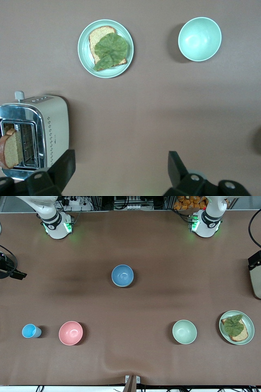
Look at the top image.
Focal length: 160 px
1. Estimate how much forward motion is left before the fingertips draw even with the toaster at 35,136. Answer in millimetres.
306 mm
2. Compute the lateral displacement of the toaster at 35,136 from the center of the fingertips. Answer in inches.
11 in left
